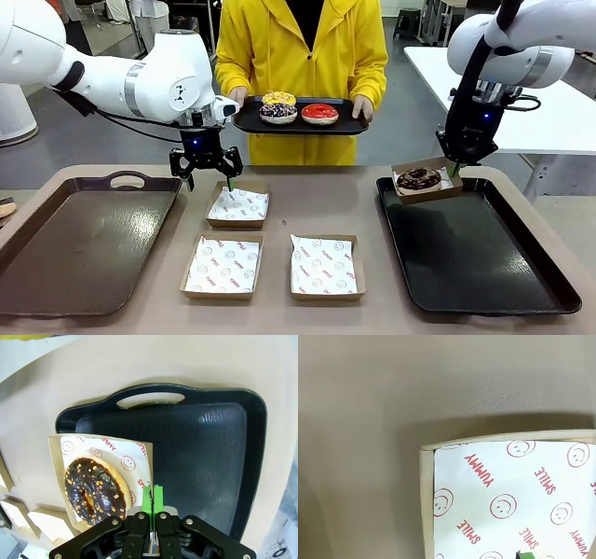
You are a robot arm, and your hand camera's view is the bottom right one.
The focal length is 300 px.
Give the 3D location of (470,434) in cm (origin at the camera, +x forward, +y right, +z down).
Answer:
(17.8, 1.4, -0.7)

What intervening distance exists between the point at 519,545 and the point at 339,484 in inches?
5.06

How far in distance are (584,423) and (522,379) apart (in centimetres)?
5.2

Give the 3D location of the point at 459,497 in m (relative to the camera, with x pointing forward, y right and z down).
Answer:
(0.187, 0.008, 0.031)

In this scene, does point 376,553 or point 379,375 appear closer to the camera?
point 379,375

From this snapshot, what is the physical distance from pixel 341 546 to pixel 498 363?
0.507 ft

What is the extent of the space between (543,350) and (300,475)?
167 millimetres

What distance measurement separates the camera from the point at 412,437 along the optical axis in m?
0.17

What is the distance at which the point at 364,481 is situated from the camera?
0.583ft

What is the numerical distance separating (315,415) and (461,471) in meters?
0.09

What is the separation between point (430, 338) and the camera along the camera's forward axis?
16.3cm

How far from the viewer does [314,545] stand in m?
0.18

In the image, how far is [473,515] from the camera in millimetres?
191

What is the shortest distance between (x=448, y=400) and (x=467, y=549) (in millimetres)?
100

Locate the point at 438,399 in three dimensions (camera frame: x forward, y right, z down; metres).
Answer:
(0.171, -0.005, -0.027)

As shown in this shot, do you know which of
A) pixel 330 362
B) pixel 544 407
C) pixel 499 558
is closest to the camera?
pixel 330 362

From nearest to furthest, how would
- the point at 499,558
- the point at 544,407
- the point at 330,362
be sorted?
the point at 330,362 → the point at 544,407 → the point at 499,558

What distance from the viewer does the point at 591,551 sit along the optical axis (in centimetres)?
20.6

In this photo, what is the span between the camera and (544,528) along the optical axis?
0.20 meters

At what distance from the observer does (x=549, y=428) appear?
183 mm

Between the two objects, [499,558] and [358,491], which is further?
[499,558]

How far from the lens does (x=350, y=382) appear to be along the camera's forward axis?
16.3 centimetres
